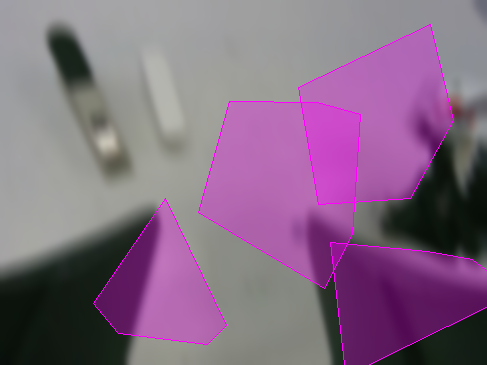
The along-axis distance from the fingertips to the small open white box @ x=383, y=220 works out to 11 centimeters.
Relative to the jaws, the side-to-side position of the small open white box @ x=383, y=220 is 17 centimeters right.
